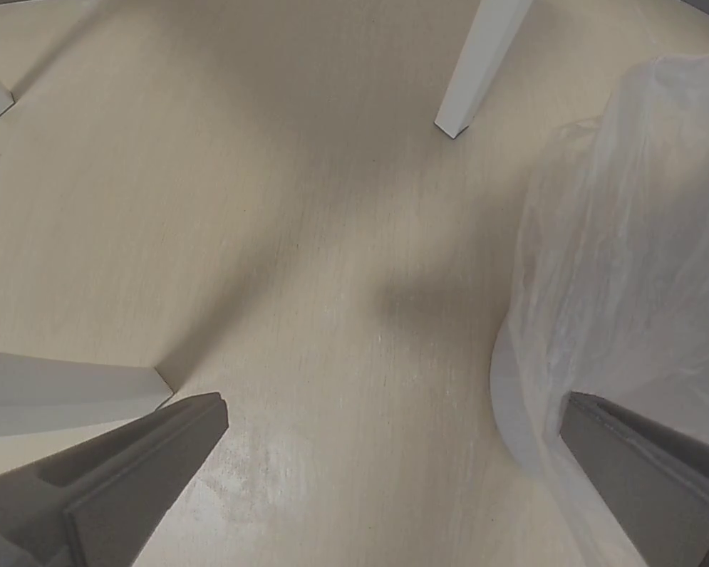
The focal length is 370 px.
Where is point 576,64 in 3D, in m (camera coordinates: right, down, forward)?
(0.270, -0.259, 0.347)

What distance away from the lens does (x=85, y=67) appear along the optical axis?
0.314 m

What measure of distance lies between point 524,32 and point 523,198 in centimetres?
24.1

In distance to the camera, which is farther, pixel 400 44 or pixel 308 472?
pixel 400 44

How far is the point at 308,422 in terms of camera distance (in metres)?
0.258

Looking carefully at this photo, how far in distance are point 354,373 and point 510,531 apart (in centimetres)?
17.3

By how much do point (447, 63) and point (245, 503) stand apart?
1.417 ft

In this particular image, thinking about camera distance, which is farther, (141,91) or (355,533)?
(141,91)

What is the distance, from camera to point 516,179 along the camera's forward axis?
0.307m

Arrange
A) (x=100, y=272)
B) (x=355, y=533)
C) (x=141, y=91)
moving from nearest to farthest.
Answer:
(x=355, y=533) < (x=100, y=272) < (x=141, y=91)

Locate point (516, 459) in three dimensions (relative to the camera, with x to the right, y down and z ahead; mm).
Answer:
(119, 138, 257)

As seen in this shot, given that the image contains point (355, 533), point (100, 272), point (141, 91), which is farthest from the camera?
point (141, 91)

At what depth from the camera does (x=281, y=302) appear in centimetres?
27.5

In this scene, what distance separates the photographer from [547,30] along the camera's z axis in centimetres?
35.8

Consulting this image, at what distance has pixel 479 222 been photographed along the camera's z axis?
0.970ft

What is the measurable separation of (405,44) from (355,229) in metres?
0.221

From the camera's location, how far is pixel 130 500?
0.063 metres

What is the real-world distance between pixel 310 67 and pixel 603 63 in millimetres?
372

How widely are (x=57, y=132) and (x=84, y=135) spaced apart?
0.038 meters

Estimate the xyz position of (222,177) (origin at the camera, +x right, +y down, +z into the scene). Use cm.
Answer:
(-11.2, -8.6, 29.3)

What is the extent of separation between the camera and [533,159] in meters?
0.312

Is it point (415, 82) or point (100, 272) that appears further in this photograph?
point (415, 82)

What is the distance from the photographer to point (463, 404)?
265mm
